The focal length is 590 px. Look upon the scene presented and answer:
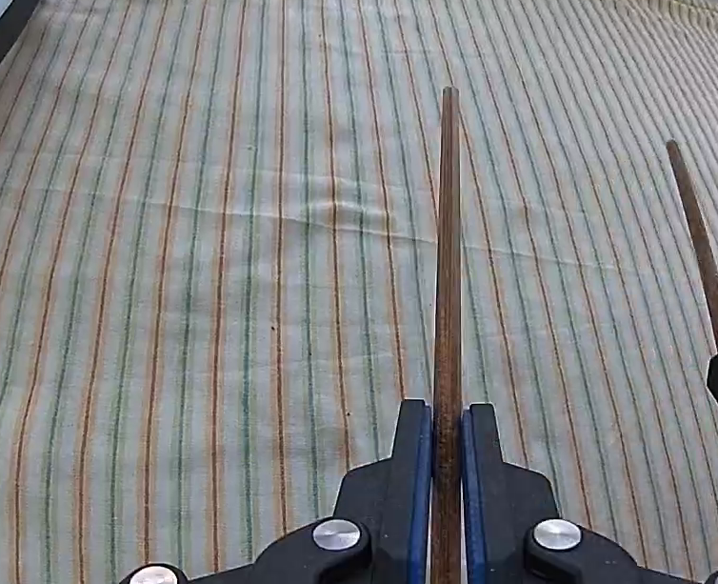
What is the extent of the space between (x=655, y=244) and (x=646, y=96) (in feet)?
0.342

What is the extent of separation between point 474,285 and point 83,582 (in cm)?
15.4

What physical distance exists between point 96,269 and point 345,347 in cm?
8.2

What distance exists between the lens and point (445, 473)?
12.1cm

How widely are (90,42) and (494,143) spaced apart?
18.0 cm

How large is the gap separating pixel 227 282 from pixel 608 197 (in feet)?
0.526

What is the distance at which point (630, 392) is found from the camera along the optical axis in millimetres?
189

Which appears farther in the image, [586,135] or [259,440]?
[586,135]

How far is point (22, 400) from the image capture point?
148 mm

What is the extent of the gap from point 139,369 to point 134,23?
0.518 ft

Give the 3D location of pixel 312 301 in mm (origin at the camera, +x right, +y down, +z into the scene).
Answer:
(-14, 3, 183)

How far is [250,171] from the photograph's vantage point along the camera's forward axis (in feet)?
0.663

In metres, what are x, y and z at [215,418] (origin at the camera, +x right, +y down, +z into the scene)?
(-0.041, 0.035, 0.160)

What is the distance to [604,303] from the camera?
20.5 centimetres

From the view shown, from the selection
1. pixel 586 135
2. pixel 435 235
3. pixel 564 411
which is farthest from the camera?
pixel 586 135

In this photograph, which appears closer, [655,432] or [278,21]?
[655,432]

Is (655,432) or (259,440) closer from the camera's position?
(259,440)

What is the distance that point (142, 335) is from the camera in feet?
0.547

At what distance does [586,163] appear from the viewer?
0.787 feet

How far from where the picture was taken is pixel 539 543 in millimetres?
76

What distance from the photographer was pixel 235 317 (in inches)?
6.91

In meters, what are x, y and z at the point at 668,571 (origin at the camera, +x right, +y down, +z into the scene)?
(0.098, 0.094, 0.158)

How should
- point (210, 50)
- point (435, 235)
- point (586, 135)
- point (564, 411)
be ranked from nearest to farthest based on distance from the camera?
point (564, 411) < point (435, 235) < point (210, 50) < point (586, 135)
